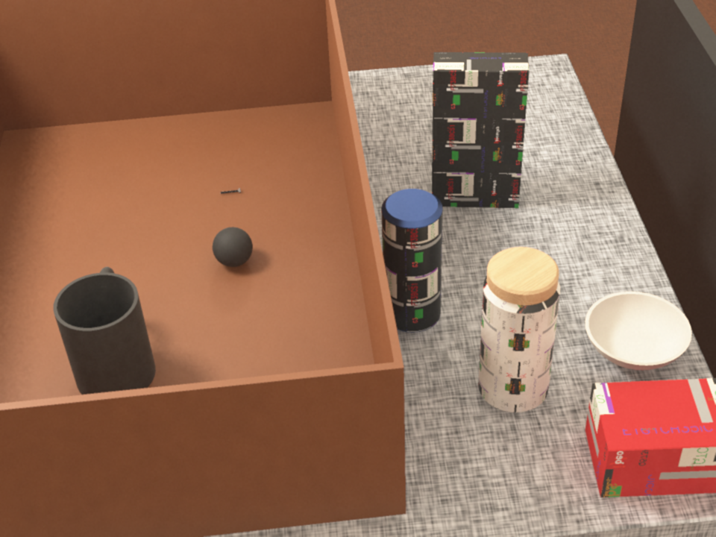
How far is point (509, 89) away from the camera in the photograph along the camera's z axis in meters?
1.043

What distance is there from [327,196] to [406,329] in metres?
0.222

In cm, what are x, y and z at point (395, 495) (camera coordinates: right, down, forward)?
(2.9, 17.6, 84.4)

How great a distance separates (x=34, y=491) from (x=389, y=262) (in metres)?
0.354

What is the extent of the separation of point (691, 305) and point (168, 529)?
2.223 ft

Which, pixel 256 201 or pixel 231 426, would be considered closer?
pixel 231 426

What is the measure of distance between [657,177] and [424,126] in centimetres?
29.7

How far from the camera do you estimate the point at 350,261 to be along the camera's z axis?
1.084 m

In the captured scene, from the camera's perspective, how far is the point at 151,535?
0.844m

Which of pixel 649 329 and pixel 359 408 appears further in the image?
pixel 649 329

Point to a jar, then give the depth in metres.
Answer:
[518,328], 0.860 metres

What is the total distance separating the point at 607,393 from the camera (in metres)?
0.868

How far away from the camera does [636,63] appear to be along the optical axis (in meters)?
1.359

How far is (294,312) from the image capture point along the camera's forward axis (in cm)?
103.3

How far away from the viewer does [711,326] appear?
1.182 metres

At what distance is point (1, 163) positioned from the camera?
4.036 ft

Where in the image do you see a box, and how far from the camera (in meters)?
(478, 127), 1.076 meters

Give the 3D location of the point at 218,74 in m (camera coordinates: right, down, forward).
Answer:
(-0.161, -0.225, 1.259)

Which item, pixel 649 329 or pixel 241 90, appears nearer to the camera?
pixel 649 329
